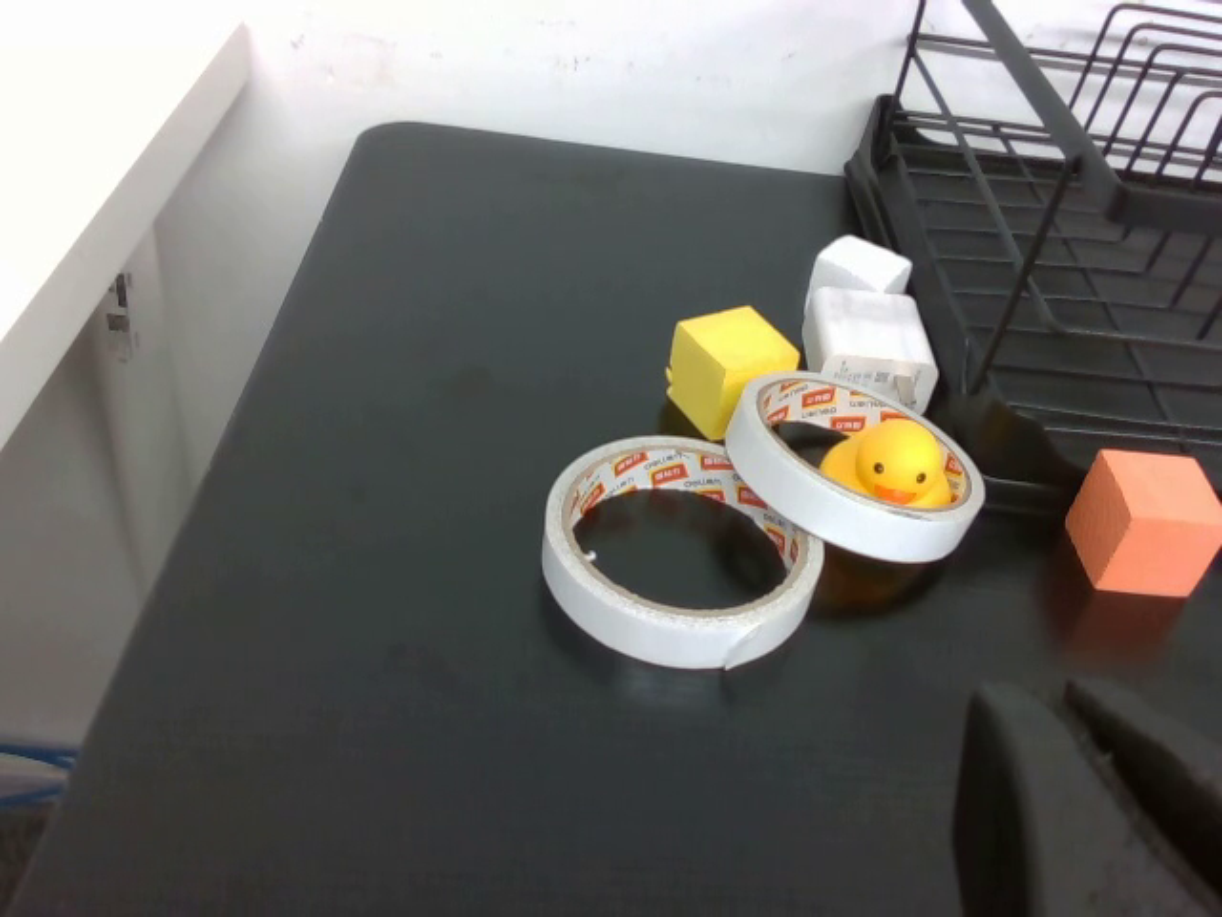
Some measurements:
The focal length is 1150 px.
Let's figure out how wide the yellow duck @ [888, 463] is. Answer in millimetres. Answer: ~40 mm.
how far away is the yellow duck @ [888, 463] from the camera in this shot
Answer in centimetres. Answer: ~39.5 cm.
